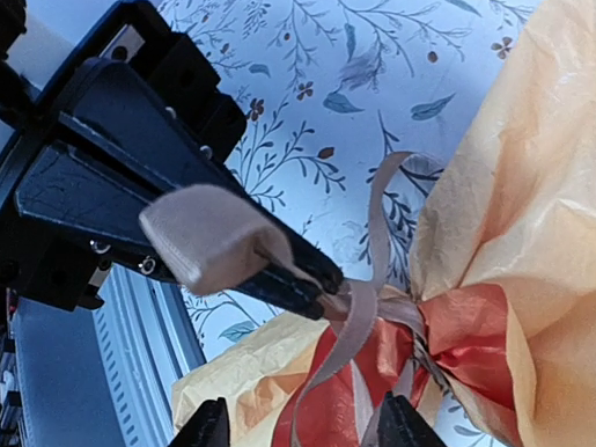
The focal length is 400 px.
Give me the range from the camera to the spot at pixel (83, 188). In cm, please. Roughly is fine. 8
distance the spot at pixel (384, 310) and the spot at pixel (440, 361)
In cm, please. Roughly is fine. 3
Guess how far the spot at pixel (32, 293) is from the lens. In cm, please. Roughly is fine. 10
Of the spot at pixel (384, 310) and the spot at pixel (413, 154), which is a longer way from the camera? spot at pixel (413, 154)
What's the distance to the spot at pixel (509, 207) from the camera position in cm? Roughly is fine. 13
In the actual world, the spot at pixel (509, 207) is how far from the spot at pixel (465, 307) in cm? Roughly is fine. 4
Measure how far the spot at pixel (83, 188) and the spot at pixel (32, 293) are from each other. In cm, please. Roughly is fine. 5
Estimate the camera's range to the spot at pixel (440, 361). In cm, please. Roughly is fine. 12
